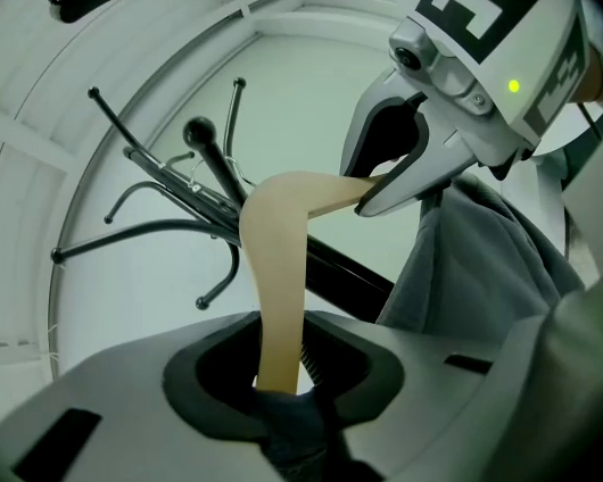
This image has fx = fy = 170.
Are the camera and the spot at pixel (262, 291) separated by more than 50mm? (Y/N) Y
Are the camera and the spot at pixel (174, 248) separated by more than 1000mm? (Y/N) N
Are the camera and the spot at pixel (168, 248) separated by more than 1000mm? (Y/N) N
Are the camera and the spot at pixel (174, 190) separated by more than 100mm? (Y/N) Y
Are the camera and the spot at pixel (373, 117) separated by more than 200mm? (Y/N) N
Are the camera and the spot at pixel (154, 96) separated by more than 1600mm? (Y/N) N
